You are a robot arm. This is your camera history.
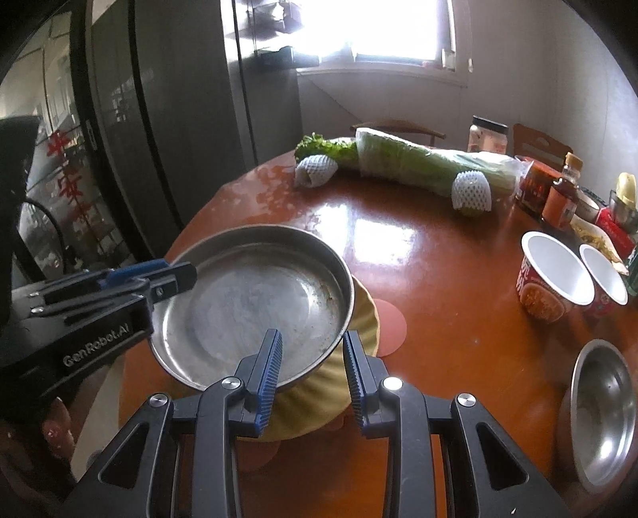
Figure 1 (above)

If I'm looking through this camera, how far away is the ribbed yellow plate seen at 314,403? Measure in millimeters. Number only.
131
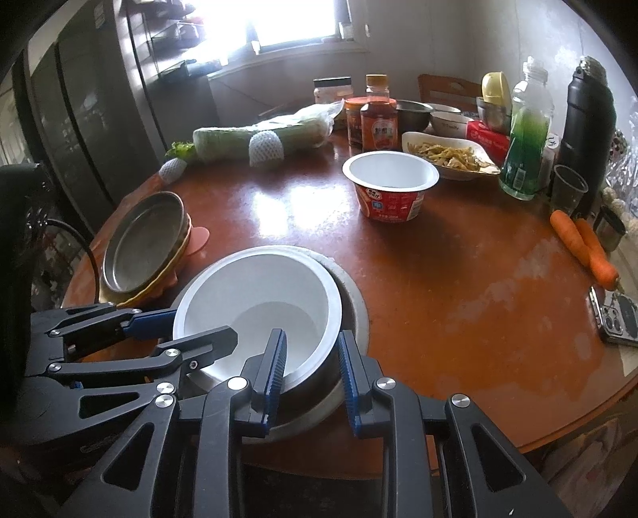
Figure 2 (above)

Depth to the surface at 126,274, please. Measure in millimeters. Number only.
236
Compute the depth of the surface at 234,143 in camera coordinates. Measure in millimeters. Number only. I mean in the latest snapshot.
413
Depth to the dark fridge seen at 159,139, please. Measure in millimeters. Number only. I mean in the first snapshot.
789
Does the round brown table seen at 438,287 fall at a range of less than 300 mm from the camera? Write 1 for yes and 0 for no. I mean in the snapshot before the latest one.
1
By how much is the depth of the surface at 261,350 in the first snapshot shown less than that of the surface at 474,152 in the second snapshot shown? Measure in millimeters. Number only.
237
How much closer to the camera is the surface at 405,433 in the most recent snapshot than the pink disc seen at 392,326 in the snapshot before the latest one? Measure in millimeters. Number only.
109
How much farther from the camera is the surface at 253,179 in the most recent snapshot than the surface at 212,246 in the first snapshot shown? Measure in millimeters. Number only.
205
